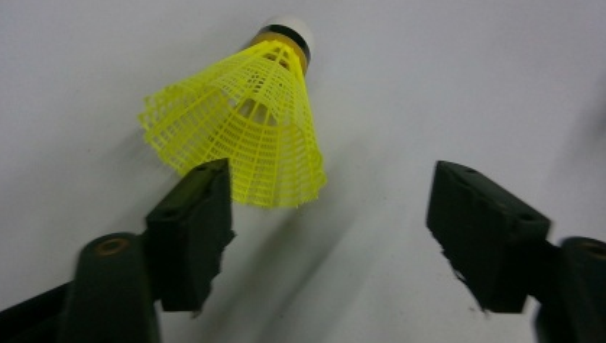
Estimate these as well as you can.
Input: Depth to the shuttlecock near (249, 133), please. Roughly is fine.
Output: 137mm
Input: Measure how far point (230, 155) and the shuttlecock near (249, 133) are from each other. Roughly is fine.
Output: 13mm
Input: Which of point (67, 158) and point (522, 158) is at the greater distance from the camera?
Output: point (522, 158)
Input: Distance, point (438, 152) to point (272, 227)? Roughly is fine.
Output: 90mm
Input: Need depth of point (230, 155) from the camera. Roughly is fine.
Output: 134mm
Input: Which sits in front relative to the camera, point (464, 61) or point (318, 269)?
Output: point (318, 269)
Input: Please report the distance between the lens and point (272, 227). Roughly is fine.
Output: 131mm
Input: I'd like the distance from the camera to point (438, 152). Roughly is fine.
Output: 156mm
